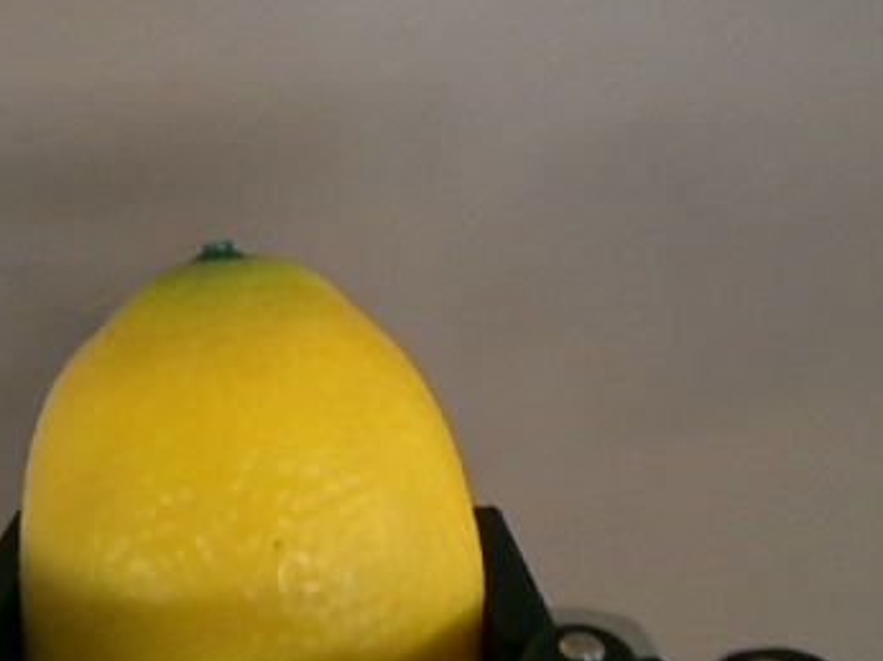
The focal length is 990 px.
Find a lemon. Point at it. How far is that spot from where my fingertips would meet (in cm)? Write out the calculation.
Where the fingertips would meet: pixel (260, 547), depth ≈ 16.4 cm
Lemon: pixel (253, 565), depth ≈ 11.3 cm
Forward = object depth - fingertip depth = 11.3 - 16.4 = -5.1 cm
Right of the fingertips ≈ 0.3 cm
Down from the fingertips ≈ -1.6 cm
Straight-line distance = √(forward² + right² + down²) = √((-5.1)² + 0.3² + (-1.6)²) = 5.4 cm
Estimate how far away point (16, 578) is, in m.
0.13
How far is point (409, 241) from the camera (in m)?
0.27
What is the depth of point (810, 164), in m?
0.28
